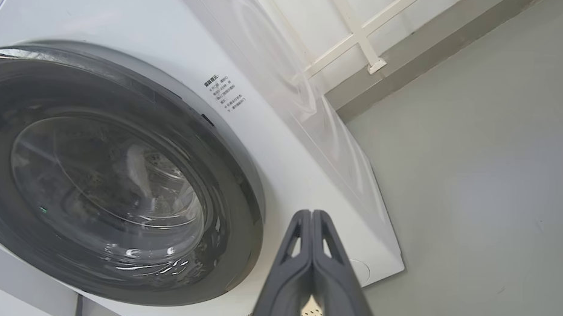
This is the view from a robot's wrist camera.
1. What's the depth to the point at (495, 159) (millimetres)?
572 mm
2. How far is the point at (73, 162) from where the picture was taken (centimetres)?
46.1 cm
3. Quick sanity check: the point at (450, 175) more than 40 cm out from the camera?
yes
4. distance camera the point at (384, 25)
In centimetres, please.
109.3 cm
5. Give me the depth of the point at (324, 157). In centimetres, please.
45.3 cm
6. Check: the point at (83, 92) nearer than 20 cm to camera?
no
